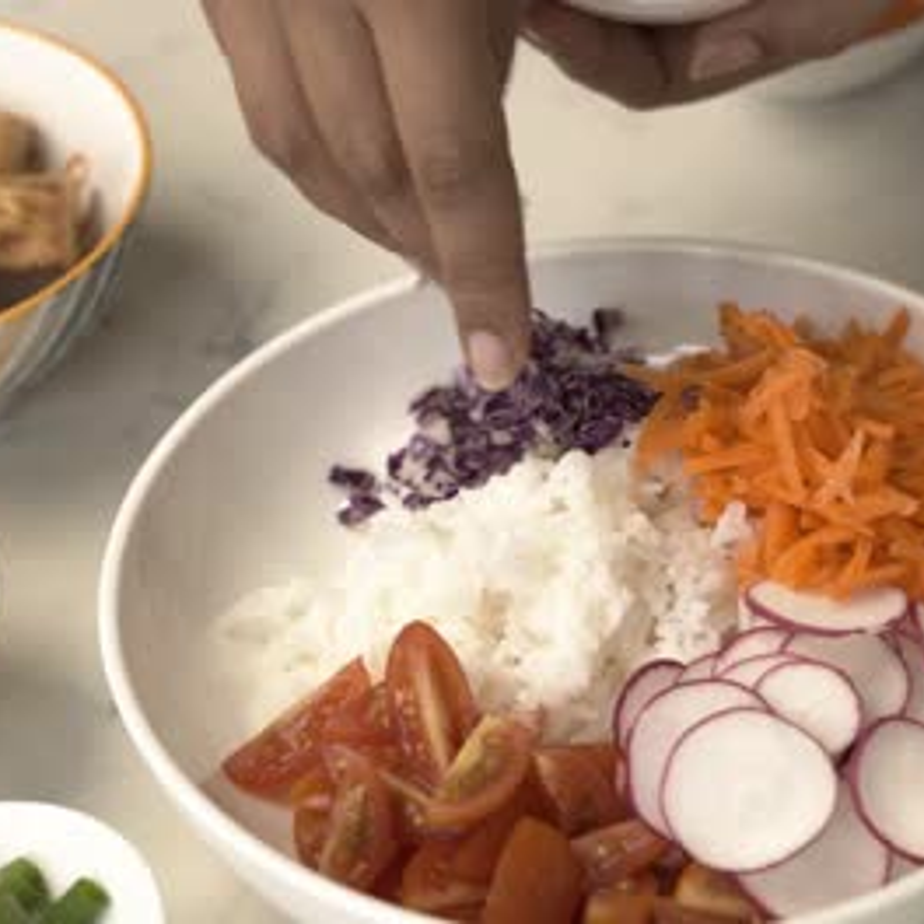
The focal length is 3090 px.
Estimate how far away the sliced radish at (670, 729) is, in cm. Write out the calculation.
Endpoints: (733, 683), (638, 815)
True size ≈ 3.4 cm
Size in the image = √((733 − 638)² + (815 − 683)²) = 163 px
Depth = focal length × true size ÷ size in the image = 3090 × 3.4 ÷ 163 = 64.5 cm
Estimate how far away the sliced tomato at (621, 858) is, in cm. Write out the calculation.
Endpoints: (585, 878), (668, 843)
True size ≈ 1.9 cm
Size in the image = √((668 − 585)² + (878 − 843)²) = 90 px
Depth = focal length × true size ÷ size in the image = 3090 × 1.9 ÷ 90 = 65.2 cm
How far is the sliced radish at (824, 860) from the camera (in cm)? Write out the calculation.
Endpoints: (743, 888), (852, 795)
True size ≈ 2.9 cm
Size in the image = √((852 − 743)² + (888 − 795)²) = 143 px
Depth = focal length × true size ÷ size in the image = 3090 × 2.9 ÷ 143 = 62.7 cm
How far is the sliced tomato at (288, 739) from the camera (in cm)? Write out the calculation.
Endpoints: (233, 784), (370, 676)
True size ≈ 3.8 cm
Size in the image = √((370 − 233)² + (784 − 676)²) = 174 px
Depth = focal length × true size ÷ size in the image = 3090 × 3.8 ÷ 174 = 67.5 cm
